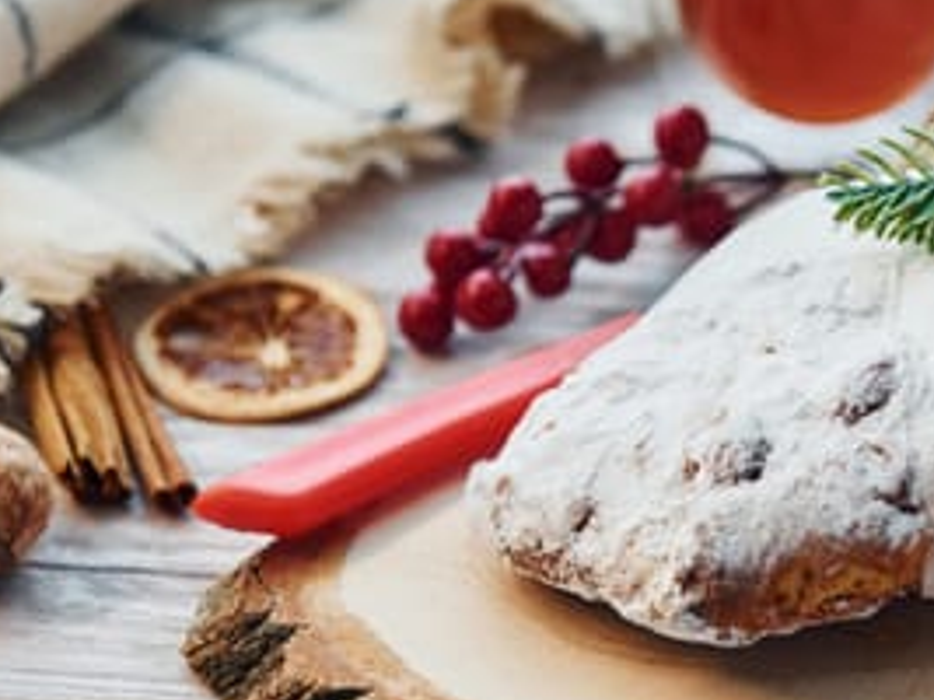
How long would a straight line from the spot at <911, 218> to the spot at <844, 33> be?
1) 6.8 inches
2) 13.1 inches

1

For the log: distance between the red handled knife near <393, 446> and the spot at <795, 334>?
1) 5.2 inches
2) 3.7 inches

2

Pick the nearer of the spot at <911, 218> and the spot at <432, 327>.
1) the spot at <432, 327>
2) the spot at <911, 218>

2

